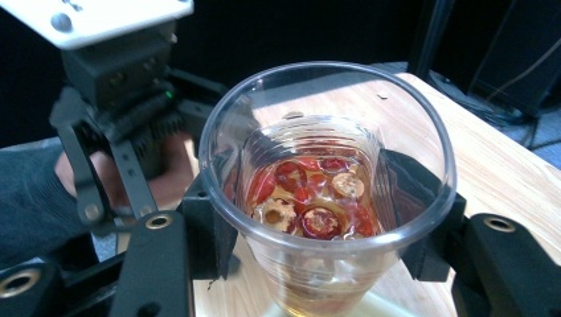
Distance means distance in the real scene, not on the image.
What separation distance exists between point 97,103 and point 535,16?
151.8cm

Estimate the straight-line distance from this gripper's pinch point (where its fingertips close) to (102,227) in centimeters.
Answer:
9.3

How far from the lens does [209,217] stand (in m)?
0.071

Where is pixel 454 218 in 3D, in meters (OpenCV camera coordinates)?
(0.045, 0.016, 0.073)

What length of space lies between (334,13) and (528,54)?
828 mm

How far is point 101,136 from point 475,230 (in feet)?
0.535

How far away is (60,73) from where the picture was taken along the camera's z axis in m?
1.114

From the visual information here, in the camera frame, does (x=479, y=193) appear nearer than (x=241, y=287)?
No

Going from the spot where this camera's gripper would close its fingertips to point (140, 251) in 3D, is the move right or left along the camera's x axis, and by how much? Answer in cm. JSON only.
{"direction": "left", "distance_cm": 3.6}

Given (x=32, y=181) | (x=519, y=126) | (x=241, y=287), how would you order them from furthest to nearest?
(x=519, y=126) → (x=241, y=287) → (x=32, y=181)

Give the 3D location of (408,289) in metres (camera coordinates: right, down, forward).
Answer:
(0.135, 0.139, 0.301)

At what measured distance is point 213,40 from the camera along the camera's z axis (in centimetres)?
120.4

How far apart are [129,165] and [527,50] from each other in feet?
5.080

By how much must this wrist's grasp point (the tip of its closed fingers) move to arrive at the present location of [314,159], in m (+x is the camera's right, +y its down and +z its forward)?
(0.006, -0.006, 0.011)

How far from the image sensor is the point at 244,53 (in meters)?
1.296

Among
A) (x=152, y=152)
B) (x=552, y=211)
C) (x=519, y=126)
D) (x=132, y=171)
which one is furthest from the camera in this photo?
(x=519, y=126)

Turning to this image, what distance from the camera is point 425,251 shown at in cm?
7.5

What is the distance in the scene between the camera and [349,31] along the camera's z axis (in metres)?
1.472

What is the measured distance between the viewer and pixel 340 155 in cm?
12.0

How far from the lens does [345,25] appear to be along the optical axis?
4.738 ft

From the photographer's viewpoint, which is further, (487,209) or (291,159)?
(487,209)

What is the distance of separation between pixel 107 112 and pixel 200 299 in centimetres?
23.3

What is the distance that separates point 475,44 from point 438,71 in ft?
0.727

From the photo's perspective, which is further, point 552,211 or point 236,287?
point 552,211

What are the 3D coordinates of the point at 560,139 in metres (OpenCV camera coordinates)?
(1.343, -0.090, 1.371)

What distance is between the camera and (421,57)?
4.706 feet

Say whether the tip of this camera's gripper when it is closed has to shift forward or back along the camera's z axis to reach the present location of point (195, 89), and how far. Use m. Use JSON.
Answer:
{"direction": "forward", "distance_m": 0.069}
